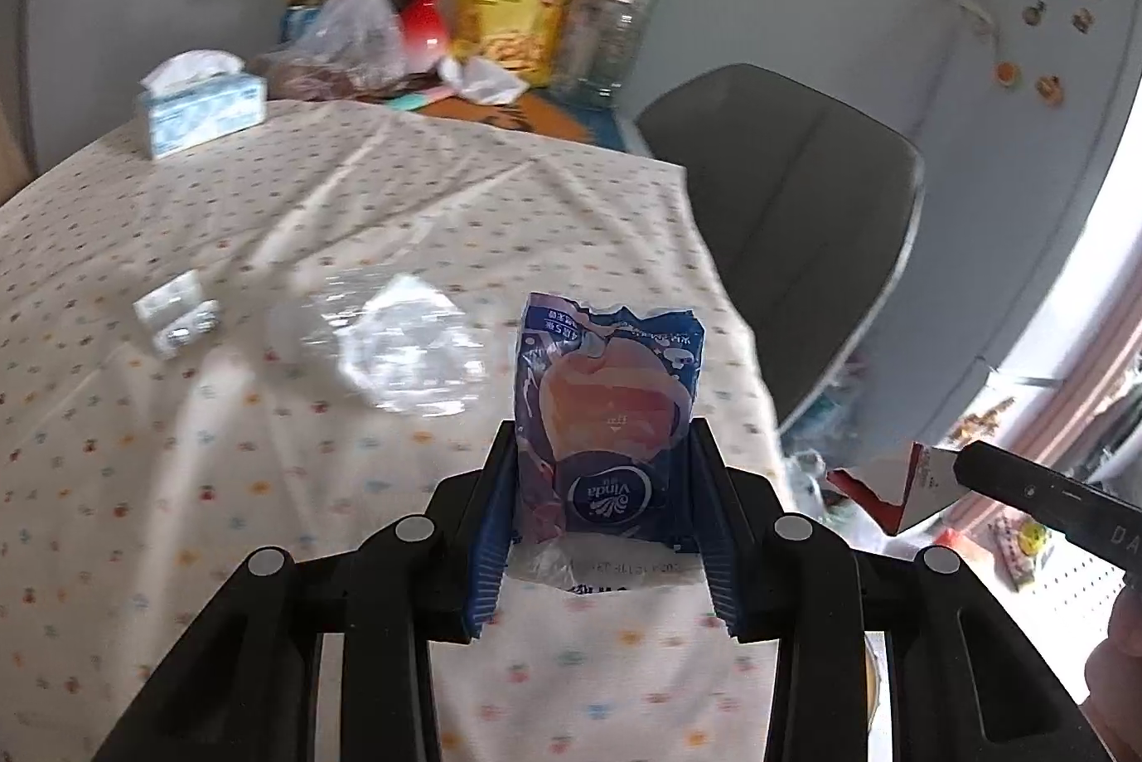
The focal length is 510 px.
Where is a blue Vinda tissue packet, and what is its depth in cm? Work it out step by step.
Pixel: (602, 386)
Edges: (517, 441), (684, 447)
Span in the image = sqrt((684 - 517)^2 + (447 - 441)^2) = 167 px
Physical span: about 3.7 cm
Distance from the camera = focal length * physical span / span in the image = 510 * 3.7 / 167 = 11.3 cm
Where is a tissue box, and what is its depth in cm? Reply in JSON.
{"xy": [220, 105], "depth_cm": 38.4}
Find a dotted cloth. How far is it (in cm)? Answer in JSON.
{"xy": [602, 686], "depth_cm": 14.8}
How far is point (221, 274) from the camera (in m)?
0.256
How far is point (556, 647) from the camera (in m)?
0.158
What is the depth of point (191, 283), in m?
0.218
